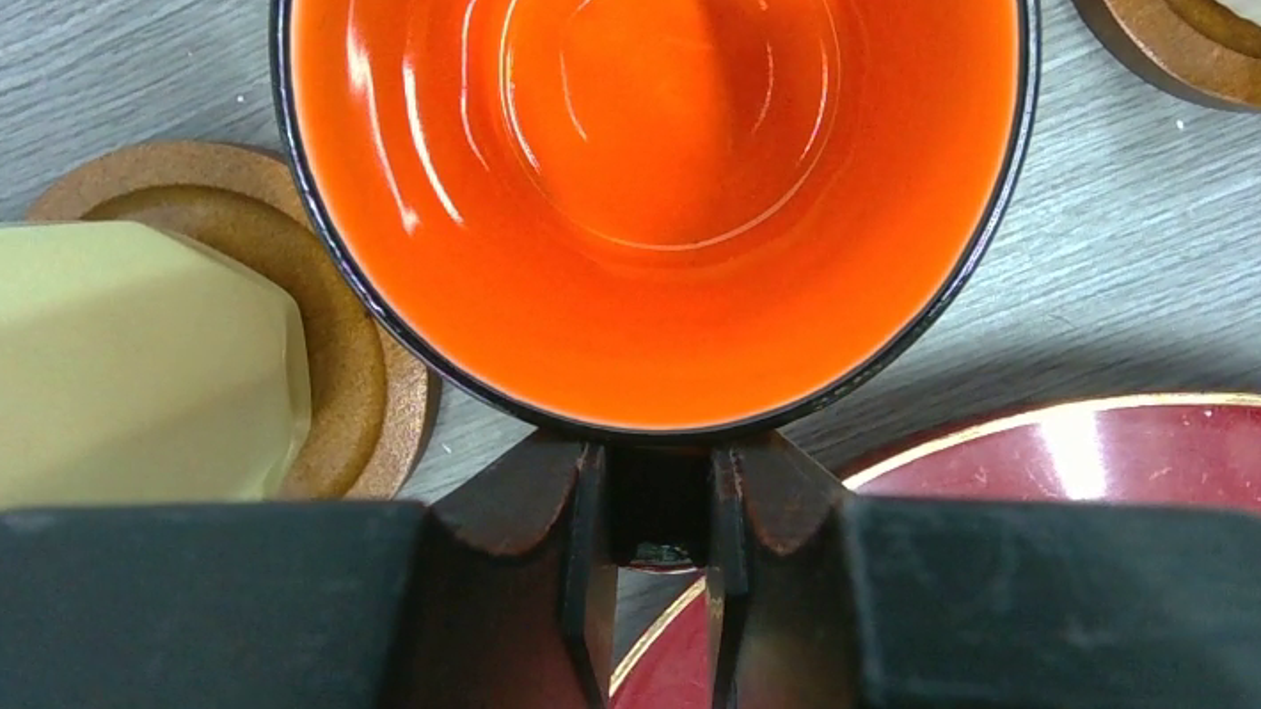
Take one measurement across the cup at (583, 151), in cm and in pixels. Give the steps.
Physical span ≈ 8.7 cm
Edge pixels: (292, 151), (1023, 151)
Span in pixels = 1023 − 292 = 731 px
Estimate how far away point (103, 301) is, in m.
0.120
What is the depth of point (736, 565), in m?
0.067
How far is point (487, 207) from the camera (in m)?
0.118
